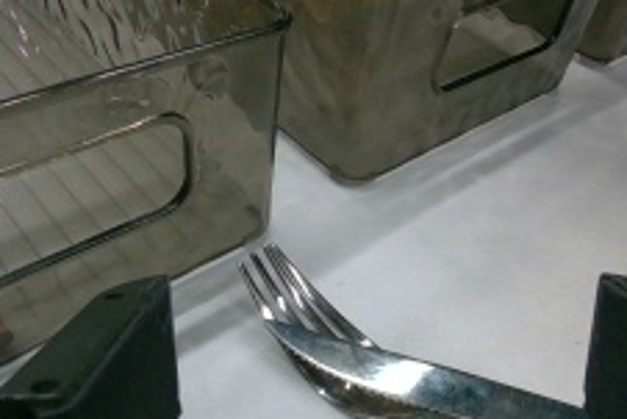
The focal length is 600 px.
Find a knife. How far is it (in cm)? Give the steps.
Position in the image: (436, 387)
Endpoints: (445, 412), (457, 369)
Size in pixels = √((457 − 445)² + (412 − 369)²) = 45 px
Actual size ≈ 1.3 cm
Depth = focal length × actual size / size in pixels = 600 × 1.3 / 45 = 17.3 cm
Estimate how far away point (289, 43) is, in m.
0.216
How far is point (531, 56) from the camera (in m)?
0.260
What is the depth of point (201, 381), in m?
0.168
